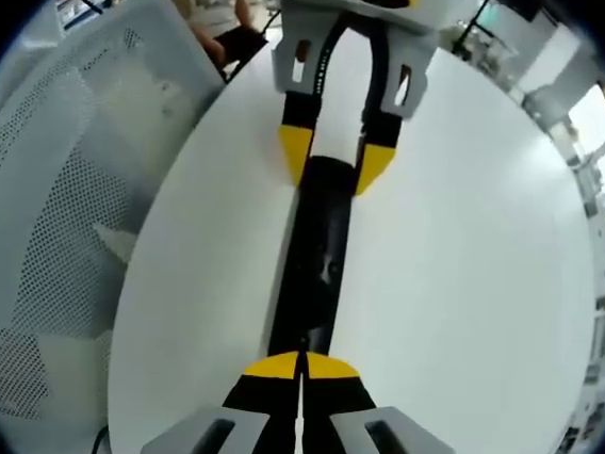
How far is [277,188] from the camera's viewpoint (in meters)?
0.17

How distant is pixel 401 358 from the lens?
13.5 cm

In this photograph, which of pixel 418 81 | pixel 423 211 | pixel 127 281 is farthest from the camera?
pixel 423 211

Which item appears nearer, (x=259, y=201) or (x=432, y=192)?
(x=259, y=201)

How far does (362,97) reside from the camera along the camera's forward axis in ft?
0.72

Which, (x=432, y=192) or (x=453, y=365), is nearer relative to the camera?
(x=453, y=365)

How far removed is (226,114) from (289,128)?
0.10 meters

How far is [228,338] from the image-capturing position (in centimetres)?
12.9

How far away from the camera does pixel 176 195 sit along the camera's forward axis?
15.8 cm

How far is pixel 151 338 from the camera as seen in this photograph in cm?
12.0

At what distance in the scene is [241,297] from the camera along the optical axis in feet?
0.46

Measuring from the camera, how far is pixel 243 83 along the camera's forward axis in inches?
8.26

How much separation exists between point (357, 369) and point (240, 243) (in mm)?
121

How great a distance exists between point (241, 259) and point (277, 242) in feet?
0.09

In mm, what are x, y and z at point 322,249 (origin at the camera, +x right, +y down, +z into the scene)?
(12, 15, 142)

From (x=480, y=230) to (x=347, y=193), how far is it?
0.509 feet

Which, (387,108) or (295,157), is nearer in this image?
(387,108)

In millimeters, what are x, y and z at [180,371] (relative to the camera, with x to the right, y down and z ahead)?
(-85, 99, 115)

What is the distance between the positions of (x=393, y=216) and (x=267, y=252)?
10.2cm

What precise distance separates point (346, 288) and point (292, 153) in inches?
3.91

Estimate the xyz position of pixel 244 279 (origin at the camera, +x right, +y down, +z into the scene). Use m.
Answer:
(-0.038, 0.035, 0.143)

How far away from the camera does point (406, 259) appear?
161 millimetres

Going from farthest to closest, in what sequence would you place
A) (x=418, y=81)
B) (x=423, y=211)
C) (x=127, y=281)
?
(x=423, y=211)
(x=127, y=281)
(x=418, y=81)
